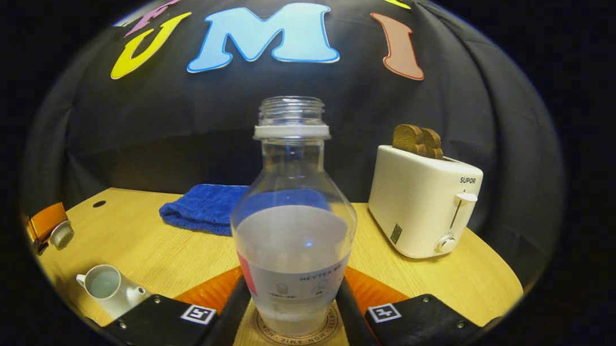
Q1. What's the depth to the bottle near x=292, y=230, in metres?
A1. I'd estimate 0.070 metres.

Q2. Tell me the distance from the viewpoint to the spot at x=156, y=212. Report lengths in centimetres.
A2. Somewhere near 31.4 centimetres.

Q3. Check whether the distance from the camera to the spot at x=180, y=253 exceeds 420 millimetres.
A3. no

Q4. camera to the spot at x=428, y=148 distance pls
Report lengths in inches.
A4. Roughly 9.7 inches.

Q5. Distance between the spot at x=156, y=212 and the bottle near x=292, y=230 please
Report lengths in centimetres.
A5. Roughly 43.8 centimetres in a straight line.

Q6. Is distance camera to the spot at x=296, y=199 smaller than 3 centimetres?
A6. no

